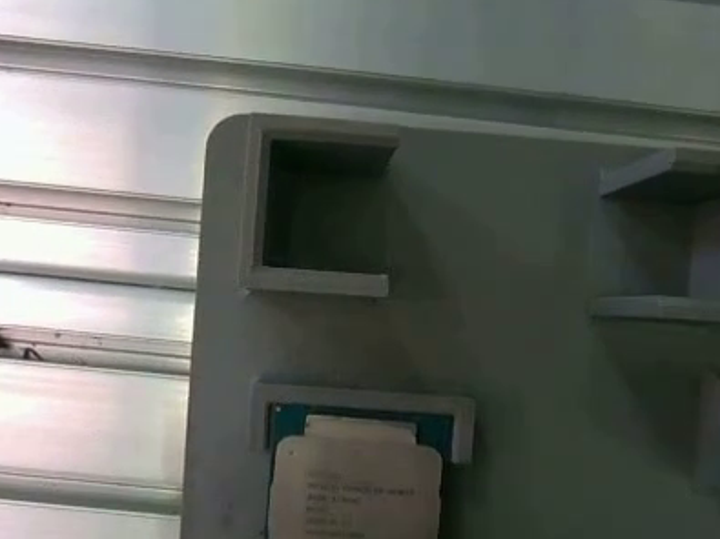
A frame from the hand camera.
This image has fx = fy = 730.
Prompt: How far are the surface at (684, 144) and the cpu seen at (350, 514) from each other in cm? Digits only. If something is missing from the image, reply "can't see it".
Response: 14.0

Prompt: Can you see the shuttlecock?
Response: no

